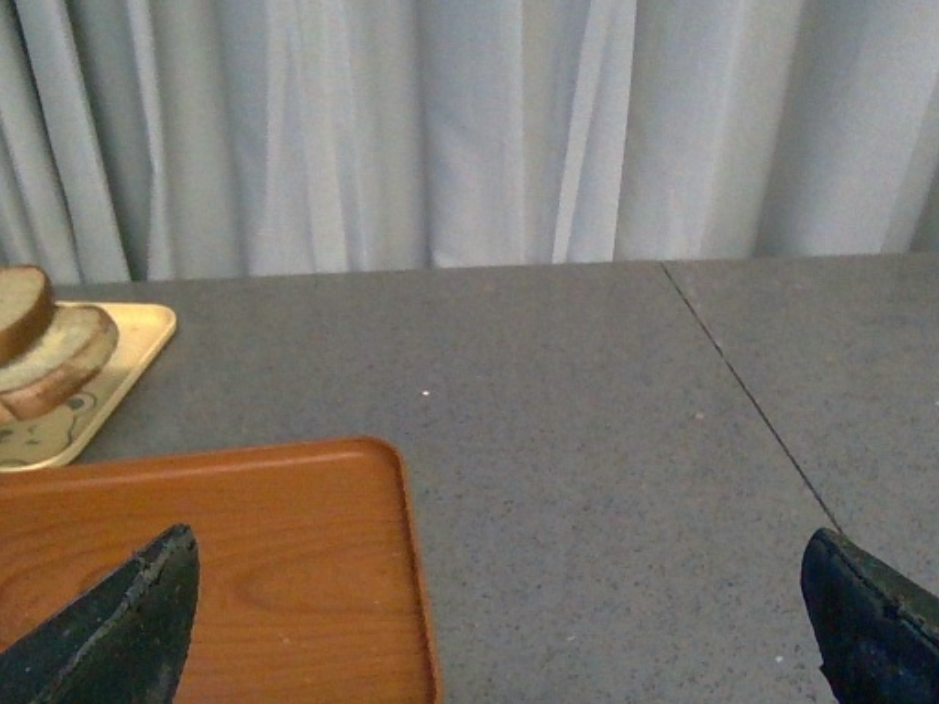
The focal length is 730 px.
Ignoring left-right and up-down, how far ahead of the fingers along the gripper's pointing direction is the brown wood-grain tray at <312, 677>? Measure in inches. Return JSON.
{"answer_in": 6.1}
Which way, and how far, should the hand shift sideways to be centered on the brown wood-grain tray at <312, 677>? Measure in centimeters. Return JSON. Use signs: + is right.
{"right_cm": -6.9}
